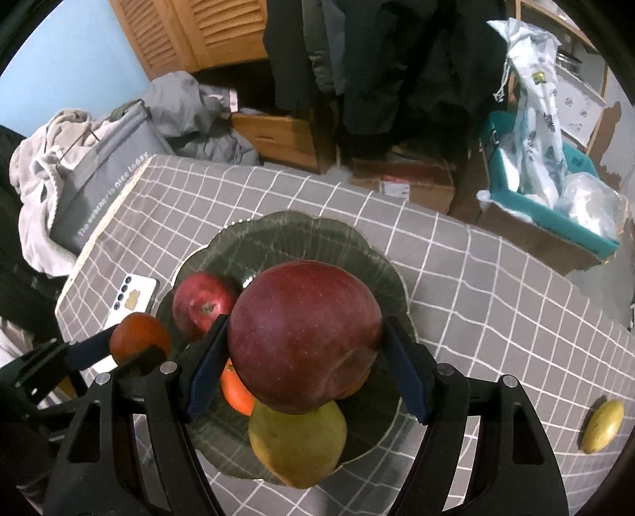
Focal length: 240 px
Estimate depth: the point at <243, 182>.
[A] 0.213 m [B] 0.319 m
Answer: B
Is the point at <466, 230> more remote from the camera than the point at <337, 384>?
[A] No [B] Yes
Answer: B
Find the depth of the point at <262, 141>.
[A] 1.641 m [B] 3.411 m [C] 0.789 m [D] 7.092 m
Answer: C
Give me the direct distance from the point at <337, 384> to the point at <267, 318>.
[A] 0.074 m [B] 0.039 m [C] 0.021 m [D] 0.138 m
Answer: B
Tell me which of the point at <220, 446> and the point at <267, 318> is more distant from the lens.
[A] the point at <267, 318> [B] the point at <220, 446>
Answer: B
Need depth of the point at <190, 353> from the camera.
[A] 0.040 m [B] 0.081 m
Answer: B
